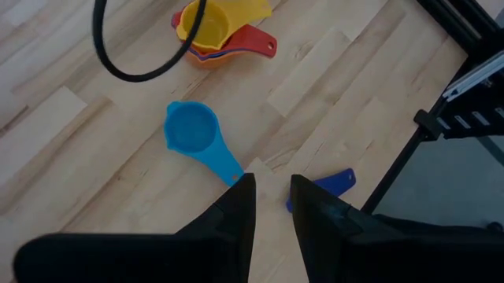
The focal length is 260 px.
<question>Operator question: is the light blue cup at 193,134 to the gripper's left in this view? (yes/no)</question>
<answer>yes</answer>
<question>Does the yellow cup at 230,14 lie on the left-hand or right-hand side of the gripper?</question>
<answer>left</answer>
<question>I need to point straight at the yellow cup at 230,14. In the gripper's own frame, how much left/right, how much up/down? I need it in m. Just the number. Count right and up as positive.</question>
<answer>(-0.043, 0.102)</answer>
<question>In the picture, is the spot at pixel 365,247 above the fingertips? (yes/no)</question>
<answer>no</answer>
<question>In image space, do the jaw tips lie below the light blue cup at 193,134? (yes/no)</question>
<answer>yes</answer>
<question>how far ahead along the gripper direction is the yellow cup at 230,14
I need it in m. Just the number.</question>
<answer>0.282</answer>
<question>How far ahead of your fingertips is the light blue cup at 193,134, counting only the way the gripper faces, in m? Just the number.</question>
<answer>0.247</answer>
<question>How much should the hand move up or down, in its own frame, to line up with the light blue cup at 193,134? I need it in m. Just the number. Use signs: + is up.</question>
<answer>-0.056</answer>
